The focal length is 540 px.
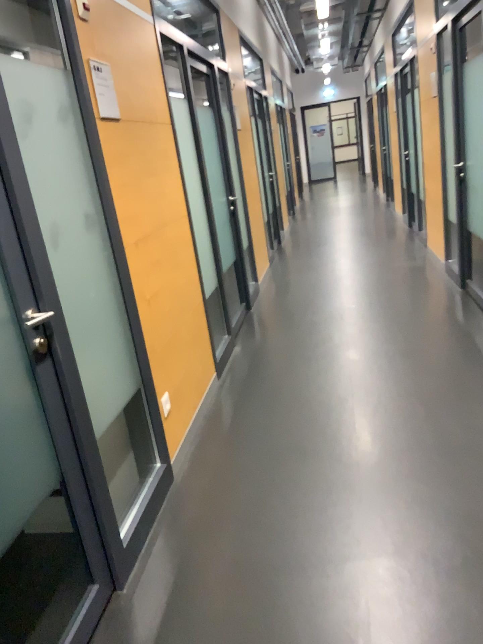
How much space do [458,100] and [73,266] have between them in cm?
371

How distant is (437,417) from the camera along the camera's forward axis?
2.63m

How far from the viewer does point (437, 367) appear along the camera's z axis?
10.4 feet

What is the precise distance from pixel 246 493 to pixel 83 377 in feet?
3.10

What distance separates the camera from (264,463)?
250cm

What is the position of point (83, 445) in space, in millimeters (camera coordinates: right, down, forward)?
(-492, 407, 1688)

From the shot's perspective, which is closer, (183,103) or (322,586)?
(322,586)

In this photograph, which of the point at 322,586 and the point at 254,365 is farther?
the point at 254,365

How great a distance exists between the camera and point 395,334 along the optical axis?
378 centimetres

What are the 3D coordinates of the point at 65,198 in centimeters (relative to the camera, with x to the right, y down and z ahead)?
(-58, -38, 178)

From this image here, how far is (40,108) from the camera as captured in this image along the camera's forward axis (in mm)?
1679

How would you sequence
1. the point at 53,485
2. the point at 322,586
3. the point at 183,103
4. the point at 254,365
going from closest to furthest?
the point at 53,485
the point at 322,586
the point at 183,103
the point at 254,365

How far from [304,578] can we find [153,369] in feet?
3.31

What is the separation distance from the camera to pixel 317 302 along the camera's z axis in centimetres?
480

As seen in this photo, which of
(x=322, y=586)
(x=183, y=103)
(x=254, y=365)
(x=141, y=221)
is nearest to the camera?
(x=322, y=586)

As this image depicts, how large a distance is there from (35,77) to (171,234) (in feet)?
3.59

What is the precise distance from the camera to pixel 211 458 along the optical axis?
2.61 m

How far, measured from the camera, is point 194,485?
7.90 feet

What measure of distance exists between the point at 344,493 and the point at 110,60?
205cm

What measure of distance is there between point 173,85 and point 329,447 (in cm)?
221

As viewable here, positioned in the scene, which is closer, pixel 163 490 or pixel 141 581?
pixel 141 581

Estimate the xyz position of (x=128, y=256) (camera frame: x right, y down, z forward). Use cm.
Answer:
(-45, -24, 219)

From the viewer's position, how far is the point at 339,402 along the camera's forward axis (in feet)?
9.68
